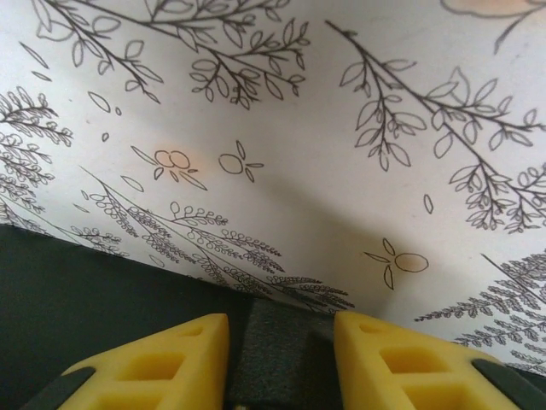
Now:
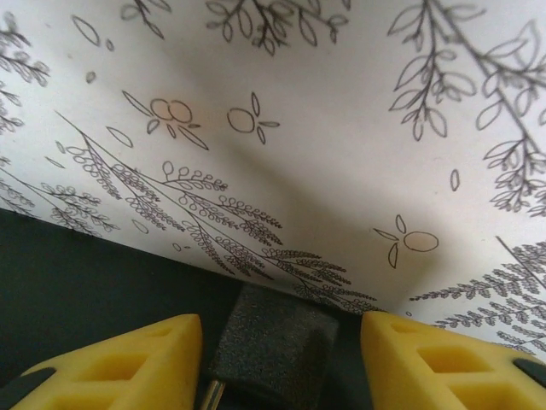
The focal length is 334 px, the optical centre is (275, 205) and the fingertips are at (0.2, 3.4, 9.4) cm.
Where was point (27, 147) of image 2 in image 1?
[58, 196]
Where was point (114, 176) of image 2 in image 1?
[131, 217]
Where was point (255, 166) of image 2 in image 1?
[249, 202]
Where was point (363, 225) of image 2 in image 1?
[354, 249]
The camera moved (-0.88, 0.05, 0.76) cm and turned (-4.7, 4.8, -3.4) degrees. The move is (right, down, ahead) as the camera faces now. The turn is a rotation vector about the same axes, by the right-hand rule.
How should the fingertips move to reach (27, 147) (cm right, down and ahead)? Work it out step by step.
Match in image 1: (58, 196)
Lens distortion: small
With the camera's turn undone = (58, 196) rotated by (4.7, -4.8, 3.4) degrees = (16, 152)
Disparity in x = 16 - 27 = -11 px
Pixels from centre = 16 - 275 = -259 px
Depth = (focal length * move right - pixels from centre * move ahead) / disparity = (334 * (-0.88) - (-259) * 0.76) / (-11) = (-293.92 - (-196.84)) / (-11) = -97.08 / (-11) = 8.8 cm
Right of the camera: about -6.7 cm
Down from the camera: about -1.6 cm
From the fingertips = (right, down, depth) - fingertips = (-6.7, -1.6, 8.8) - (0.2, 3.4, 9.4) = (-6.9, -5.0, -0.6) cm
Between the fingers? no
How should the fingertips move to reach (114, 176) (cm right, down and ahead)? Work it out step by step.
Match in image 1: (131, 217)
Lens distortion: small
With the camera's turn undone = (131, 217) rotated by (4.7, -4.8, 3.4) degrees = (97, 180)
Disparity in x = 97 - 114 = -17 px
Pixels from centre = 97 - 275 = -178 px
Depth = (focal length * move right - pixels from centre * move ahead) / disparity = (334 * (-0.88) - (-178) * 0.76) / (-17) = (-293.92 - (-135.28)) / (-17) = -158.64 / (-17) = 9.3 cm
Right of the camera = (x - centre x) * depth / focal length = (114 - 275) * 9.3 / 334 = -4.5 cm
Down from the camera = (y - centre y) * depth / focal length = (176 - 205) * 9.3 / 334 = -0.8 cm
From the fingertips = (right, down, depth) - fingertips = (-4.5, -0.8, 9.3) - (0.2, 3.4, 9.4) = (-4.7, -4.2, -0.1) cm
Between the fingers? no
